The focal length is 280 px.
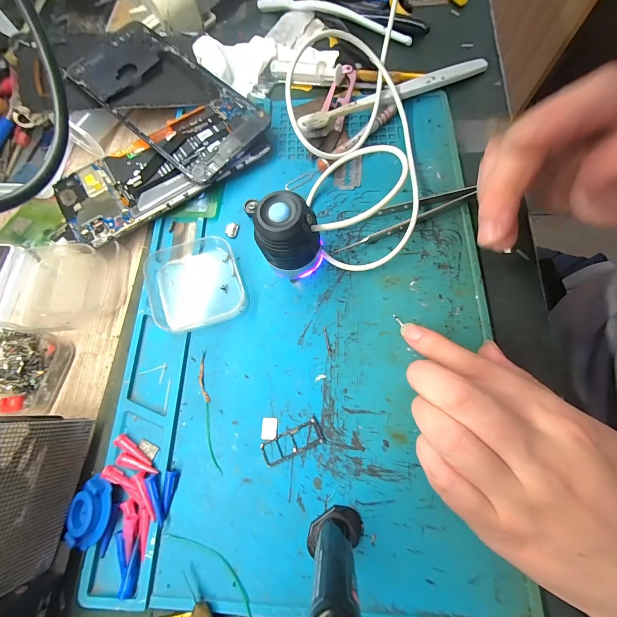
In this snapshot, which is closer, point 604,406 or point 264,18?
point 604,406

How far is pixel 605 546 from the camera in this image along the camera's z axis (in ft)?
0.389

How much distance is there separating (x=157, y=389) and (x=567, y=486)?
0.746 feet

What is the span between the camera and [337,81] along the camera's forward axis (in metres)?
0.253

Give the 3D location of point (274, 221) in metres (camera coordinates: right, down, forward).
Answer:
(-0.020, -0.051, 0.166)

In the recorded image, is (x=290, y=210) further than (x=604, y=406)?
No

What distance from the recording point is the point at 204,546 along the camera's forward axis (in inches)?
6.46

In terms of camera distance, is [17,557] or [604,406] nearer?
[17,557]

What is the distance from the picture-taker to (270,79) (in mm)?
277

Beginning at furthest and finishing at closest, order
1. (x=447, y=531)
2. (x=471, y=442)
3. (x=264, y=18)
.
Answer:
(x=264, y=18)
(x=447, y=531)
(x=471, y=442)

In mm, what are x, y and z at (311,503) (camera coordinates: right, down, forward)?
(2, 115, 167)

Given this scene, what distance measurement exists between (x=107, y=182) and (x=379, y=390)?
0.874ft

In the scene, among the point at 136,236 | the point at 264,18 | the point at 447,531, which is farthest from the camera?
the point at 264,18

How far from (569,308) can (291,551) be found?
36.3 centimetres

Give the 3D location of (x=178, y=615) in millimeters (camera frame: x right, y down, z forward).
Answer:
(-71, 168, 155)

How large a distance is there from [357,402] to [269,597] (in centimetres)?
11.4

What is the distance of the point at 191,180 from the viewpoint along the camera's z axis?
22.7cm

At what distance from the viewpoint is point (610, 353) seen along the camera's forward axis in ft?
0.836

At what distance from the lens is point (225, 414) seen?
186 mm

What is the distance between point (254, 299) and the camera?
0.209 meters

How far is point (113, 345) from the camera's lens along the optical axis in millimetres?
212

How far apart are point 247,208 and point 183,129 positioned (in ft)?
0.328

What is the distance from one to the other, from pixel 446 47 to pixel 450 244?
0.221 m
